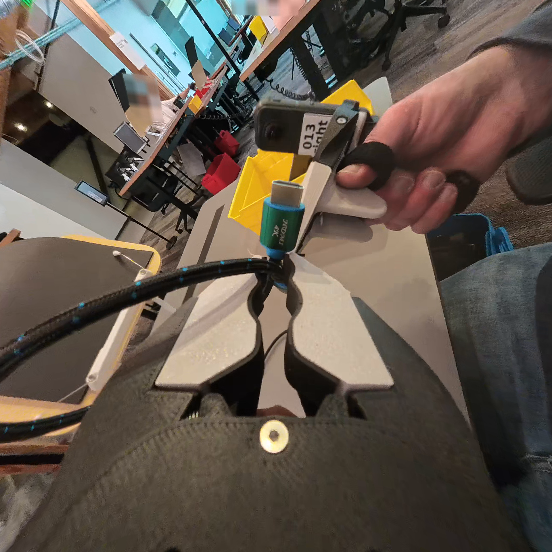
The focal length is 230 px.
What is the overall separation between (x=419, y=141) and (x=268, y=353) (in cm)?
33.5

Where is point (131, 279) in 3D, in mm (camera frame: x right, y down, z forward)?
(-280, 7, 449)

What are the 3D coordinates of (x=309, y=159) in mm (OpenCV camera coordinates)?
(72, -248, 492)

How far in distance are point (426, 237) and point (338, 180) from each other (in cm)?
22.0

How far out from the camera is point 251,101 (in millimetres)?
4023

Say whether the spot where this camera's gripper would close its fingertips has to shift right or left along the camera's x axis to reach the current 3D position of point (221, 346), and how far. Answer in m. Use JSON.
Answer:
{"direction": "left", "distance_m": 0.017}

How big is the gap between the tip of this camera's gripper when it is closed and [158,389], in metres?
0.096

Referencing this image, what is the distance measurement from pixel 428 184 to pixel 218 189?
300.5 centimetres

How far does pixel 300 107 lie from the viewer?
0.213 meters

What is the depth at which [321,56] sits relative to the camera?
3.027 m

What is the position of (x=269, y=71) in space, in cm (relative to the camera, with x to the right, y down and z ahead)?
(-4.2, -137.9, 155.9)

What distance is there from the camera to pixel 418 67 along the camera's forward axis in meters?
1.652

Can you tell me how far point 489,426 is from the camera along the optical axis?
0.229 meters

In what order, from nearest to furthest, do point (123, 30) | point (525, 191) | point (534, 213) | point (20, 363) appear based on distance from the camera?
1. point (20, 363)
2. point (525, 191)
3. point (534, 213)
4. point (123, 30)

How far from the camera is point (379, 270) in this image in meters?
0.330

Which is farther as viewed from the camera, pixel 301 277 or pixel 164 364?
pixel 301 277

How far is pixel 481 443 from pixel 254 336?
0.998ft

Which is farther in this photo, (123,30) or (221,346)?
(123,30)

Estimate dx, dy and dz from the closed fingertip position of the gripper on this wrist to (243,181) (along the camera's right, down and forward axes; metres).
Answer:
(-0.077, -0.217, 0.414)

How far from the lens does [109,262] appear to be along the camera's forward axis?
1.527 ft

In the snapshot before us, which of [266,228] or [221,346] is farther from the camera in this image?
[266,228]

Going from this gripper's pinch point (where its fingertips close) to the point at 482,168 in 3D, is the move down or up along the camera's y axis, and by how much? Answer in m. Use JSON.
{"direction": "up", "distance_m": 0.069}

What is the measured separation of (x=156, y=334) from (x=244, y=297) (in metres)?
0.033

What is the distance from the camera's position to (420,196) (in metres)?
0.172

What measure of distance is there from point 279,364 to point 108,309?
12.99 inches

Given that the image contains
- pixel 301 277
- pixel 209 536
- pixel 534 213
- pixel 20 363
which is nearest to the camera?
pixel 209 536

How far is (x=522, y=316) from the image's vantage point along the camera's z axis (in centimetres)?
23.4
